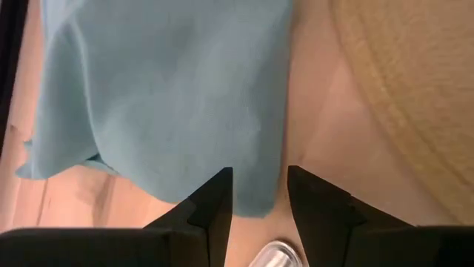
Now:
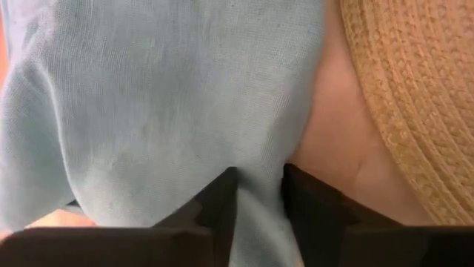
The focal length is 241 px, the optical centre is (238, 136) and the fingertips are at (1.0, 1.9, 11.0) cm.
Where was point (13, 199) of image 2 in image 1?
[45, 148]
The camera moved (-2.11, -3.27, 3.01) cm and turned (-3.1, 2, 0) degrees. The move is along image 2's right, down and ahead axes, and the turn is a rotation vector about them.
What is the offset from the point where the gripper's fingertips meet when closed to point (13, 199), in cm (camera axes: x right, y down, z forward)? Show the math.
In image 1: (45, 148)
Lens distortion: small
Without the rotation = (45, 148) rotated by (3.1, -2, 0) degrees = (31, 135)
Parallax in y = 135 - 199 = -64 px
Pixels from centre = 135 - 136 = -1 px
Depth = (focal length × move down - pixels from centre × move ahead) / parallax = (241 × (-3.27) - (-1) × 3.01) / (-64) = (-788.07 - (-3.01)) / (-64) = -785.06 / (-64) = 12.3 cm
Right of the camera ≈ -11.7 cm
Down from the camera ≈ 3.3 cm
From the fingertips = (right, down, depth) - fingertips = (-11.7, 3.3, 12.3) - (1.0, 1.9, 11.0) = (-12.7, 1.4, 1.3) cm
Would the fingertips close on that exact spot? no
